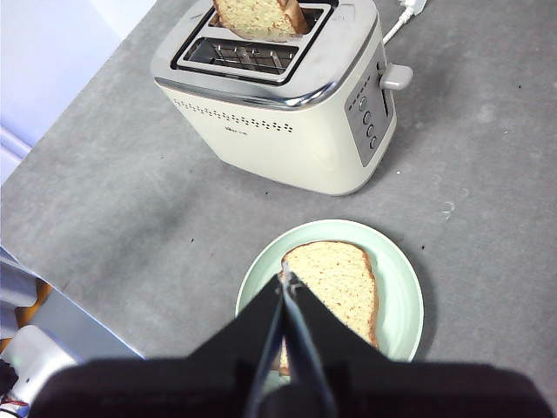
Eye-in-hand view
### Suppose an object were set at the exact midpoint of the toaster and the grey lever. Would it show up left of the toaster in the image?
no

### Always grabbing the leftmost remaining item in view, which of the toaster or the grey lever gets picked second?
the grey lever

